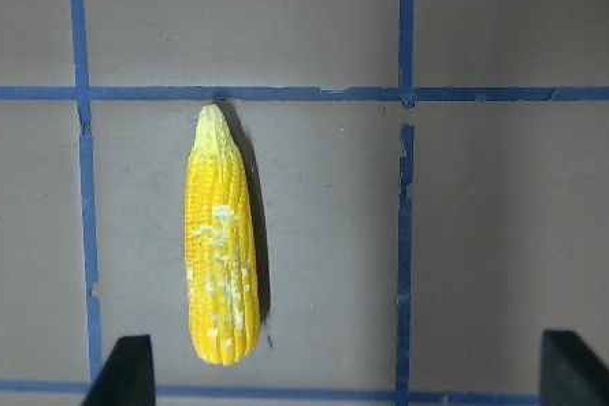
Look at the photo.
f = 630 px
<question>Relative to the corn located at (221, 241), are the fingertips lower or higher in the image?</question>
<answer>lower</answer>
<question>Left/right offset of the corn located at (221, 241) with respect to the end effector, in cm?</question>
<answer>left: 5.9 cm</answer>
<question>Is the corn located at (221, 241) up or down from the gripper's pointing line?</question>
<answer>down</answer>
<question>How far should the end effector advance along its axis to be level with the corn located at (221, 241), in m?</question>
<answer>roughly 0.246 m</answer>
